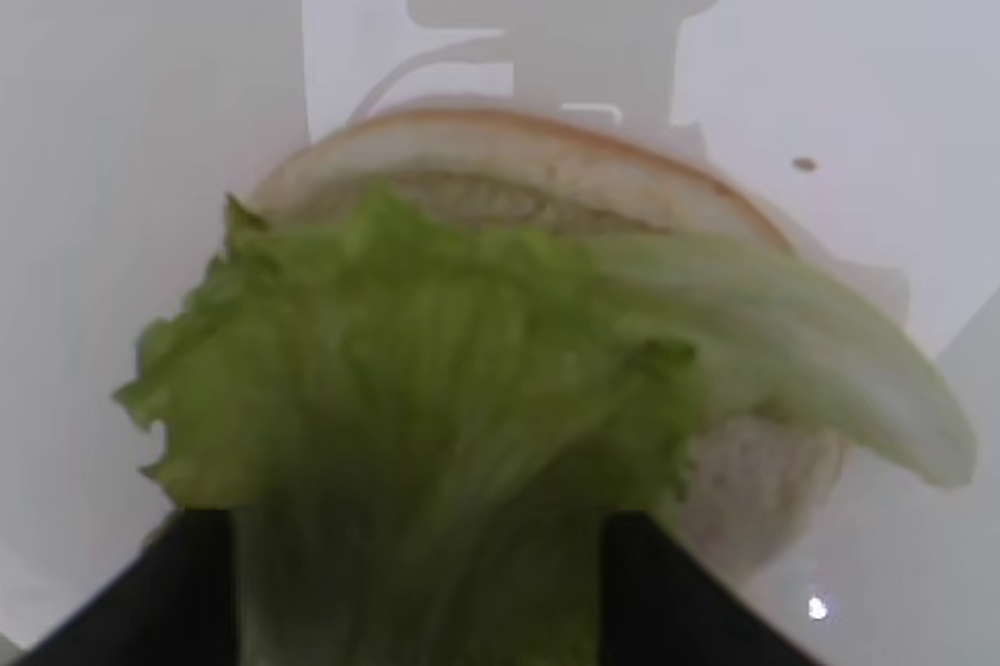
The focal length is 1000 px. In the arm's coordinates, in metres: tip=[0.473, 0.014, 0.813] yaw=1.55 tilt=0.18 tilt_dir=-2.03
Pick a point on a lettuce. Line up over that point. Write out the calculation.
Lettuce: at (421, 405)
Spot straight below the gripper: (418, 591)
Error right in the picture: about 0.001 m
Error up in the picture: about 0.027 m
Picture right, in the arm's axes = (cos(yaw), sin(yaw)) = (cos(1.55), sin(1.55)) = (0.021, 1.000)
Picture up, in the arm's axes = (-sin(yaw), cos(yaw)) = (-1.000, 0.021)
Move = error right * picture right + error up * picture up = 0.001 * (0.021, 1.000) + 0.027 * (-1.000, 0.021) = (-0.027, 0.002) m
Target = tip + move = (0.473, 0.014) + (-0.027, 0.002) = (0.446, 0.016) m
Distance to move = sqrt((-0.027)^2 + 0.002^2) = 0.027 m
Lined up to begin with (within 0.02 m)? 0.027 >= 0.02, so no
